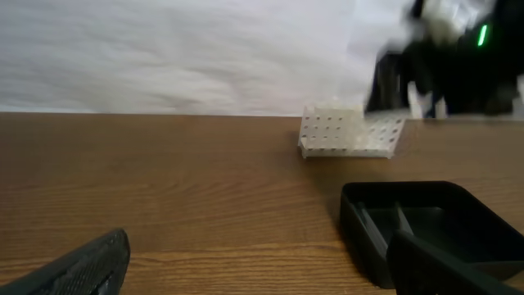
How far does the arm still need to advance before the fingertips are even with the green light? In cm, please. Round it.
Answer: approx. 17 centimetres
how about the green light, up or down from the gripper axis in the gripper cam?
Answer: up
Relative to where the hand is now, is the green light left or right?
Answer: right
